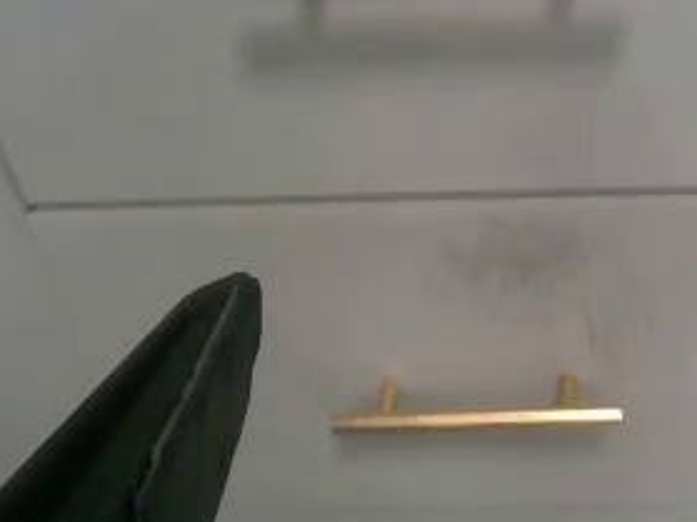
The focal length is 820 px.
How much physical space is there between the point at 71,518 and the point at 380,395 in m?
0.317

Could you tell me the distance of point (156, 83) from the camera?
1.034ft

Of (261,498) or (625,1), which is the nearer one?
(625,1)

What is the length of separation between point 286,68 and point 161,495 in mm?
232

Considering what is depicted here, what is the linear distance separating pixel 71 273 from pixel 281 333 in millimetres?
89

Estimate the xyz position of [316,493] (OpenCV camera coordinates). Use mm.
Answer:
(-16, 125, 445)

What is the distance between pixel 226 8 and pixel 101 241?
0.119m

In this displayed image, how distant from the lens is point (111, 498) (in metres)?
0.084

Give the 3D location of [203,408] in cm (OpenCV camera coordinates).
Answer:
(-1.7, 1.8, 10.3)

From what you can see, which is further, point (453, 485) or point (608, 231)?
point (453, 485)

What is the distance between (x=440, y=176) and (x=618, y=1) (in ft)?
0.301

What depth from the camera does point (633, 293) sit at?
1.104 ft

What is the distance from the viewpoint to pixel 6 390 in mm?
427

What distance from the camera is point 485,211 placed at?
1.061 ft

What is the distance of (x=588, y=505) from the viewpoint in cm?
42.5

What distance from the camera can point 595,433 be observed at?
15.36 inches

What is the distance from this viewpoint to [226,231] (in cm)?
34.9

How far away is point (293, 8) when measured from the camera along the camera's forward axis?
0.289 m

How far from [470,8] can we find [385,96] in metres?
0.044

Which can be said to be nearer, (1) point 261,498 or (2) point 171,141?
(2) point 171,141

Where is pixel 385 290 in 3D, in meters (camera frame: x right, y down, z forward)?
(0.017, 0.013, 0.355)
